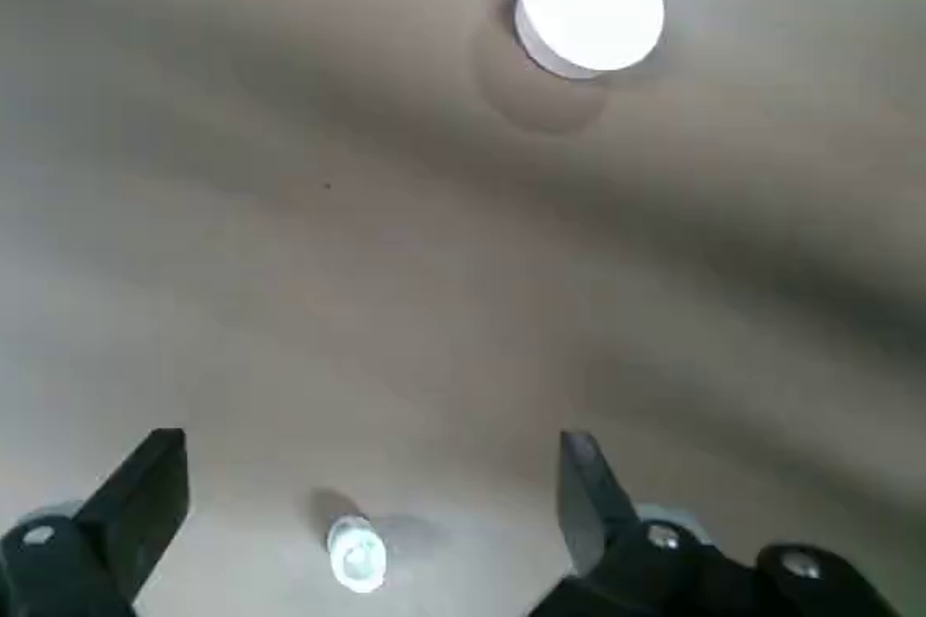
Input: How far is the pale round bowl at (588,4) from the tool's pointing line, up or down, in the wrist camera image?
A) down 18.7 cm
B) up 18.7 cm
Output: B
Input: Tell me if the vitamin box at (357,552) is further right than the fingers.
A) No
B) Yes
Output: A
Input: The vitamin box: does the gripper go up or down in its camera picture to point straight at it?
A) down
B) up
Output: A
Input: Estimate how far the pale round bowl sits to the left or right of the gripper tips.
A) left 14.0 cm
B) right 14.0 cm
Output: B
